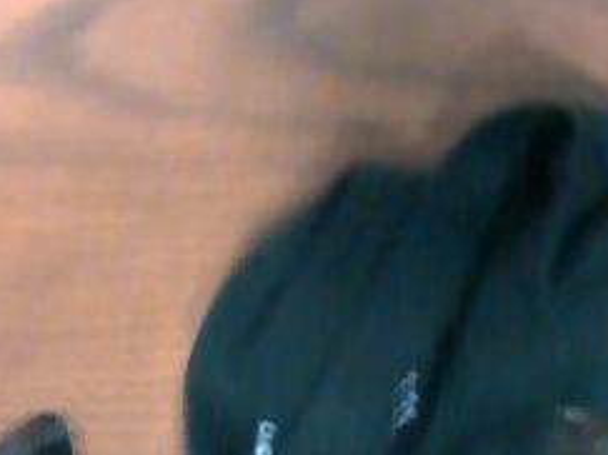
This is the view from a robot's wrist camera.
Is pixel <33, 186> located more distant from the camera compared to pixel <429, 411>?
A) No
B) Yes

B

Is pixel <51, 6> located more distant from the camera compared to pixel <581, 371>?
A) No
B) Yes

B

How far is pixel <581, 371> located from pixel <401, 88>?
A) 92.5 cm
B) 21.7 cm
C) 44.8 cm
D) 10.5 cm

D

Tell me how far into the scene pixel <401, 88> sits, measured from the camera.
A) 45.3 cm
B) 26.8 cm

B

